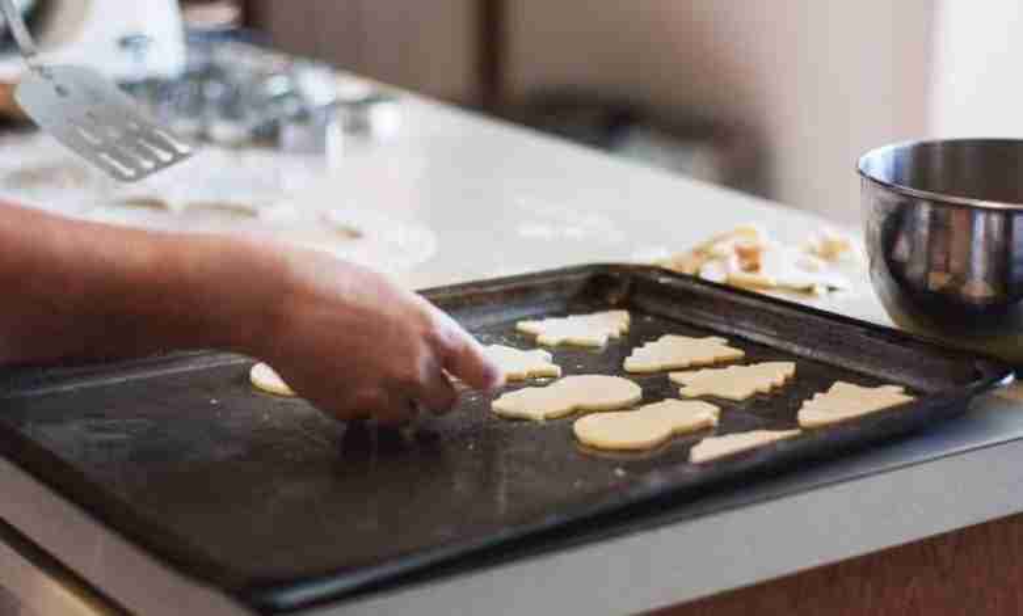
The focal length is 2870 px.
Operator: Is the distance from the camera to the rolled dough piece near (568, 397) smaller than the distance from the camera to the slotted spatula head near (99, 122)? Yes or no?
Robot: yes
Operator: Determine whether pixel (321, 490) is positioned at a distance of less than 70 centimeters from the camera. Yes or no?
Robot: no
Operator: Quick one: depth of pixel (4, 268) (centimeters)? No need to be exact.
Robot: Roughly 129 centimeters from the viewpoint.
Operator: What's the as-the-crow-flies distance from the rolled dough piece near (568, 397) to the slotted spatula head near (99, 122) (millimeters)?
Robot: Estimated: 520 millimeters.
